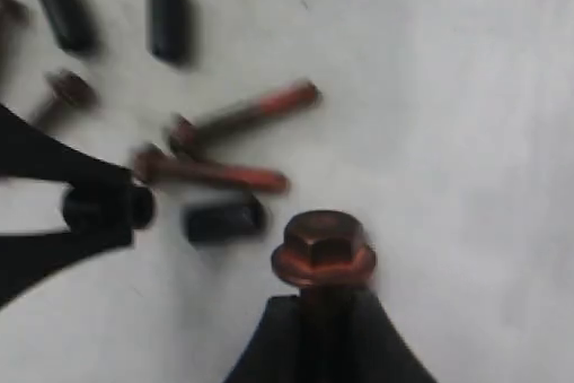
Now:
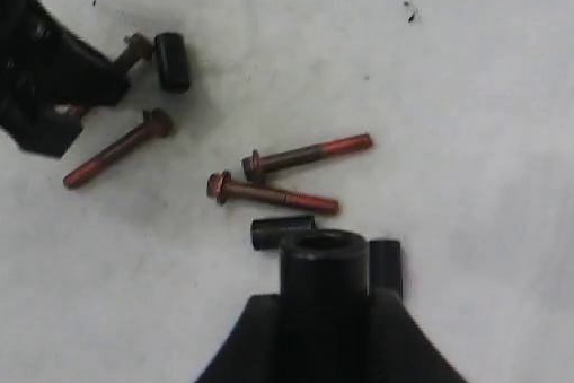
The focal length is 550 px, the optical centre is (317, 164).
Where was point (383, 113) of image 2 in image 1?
[326, 55]
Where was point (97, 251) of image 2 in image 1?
hidden
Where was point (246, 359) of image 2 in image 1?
on the gripper
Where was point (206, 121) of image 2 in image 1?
[123, 85]
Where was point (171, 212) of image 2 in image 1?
hidden
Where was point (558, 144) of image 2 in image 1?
[546, 73]
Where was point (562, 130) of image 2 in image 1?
[550, 55]
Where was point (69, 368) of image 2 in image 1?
out of view
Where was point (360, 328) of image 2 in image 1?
on the gripper
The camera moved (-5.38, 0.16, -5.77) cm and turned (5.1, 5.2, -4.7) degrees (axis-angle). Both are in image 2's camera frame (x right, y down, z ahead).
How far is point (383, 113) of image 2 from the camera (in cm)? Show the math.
Match in image 1: (326, 55)
Lens distortion: small
With the camera's turn undone = (326, 55) rotated by (-5.1, -5.2, 4.7) degrees = (283, 104)
Parallax in x = 283 − 383 = -100 px
Pixels from centre = 283 − 317 = -34 px
Depth = (focal length × move right − pixels from centre × move ahead) ÷ parallax = (550 × (-5.38) − (-34) × (-5.77)) ÷ (-100) = (-2959 − 196.18) ÷ (-100) = -3155.18 ÷ (-100) = 31.6 cm
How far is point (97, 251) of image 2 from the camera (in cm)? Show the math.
Match in image 1: hidden, so can't triangulate
Depth by eye ≈ 31.9 cm
